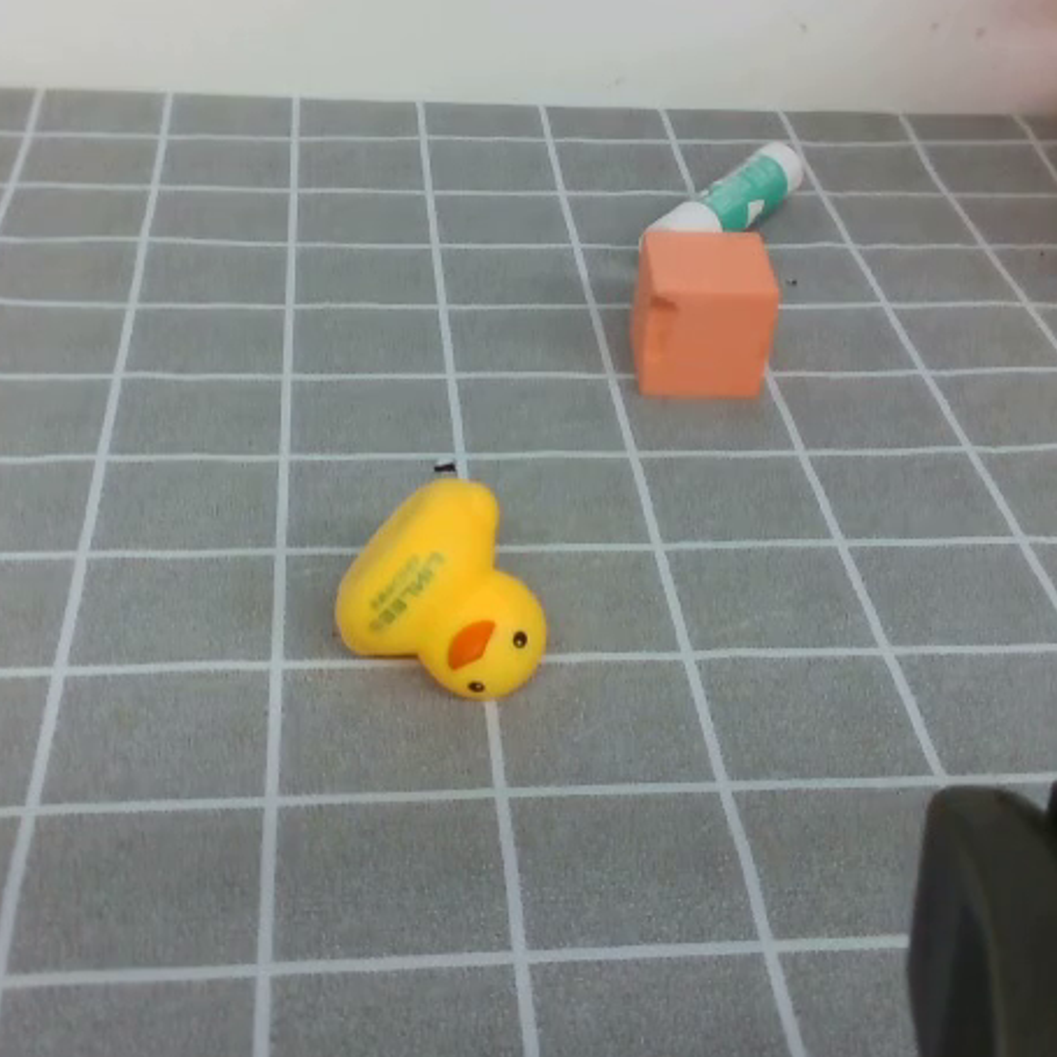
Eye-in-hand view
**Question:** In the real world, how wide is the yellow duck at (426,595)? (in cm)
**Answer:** 4.3 centimetres

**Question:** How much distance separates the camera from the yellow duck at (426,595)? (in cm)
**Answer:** 30.2 centimetres

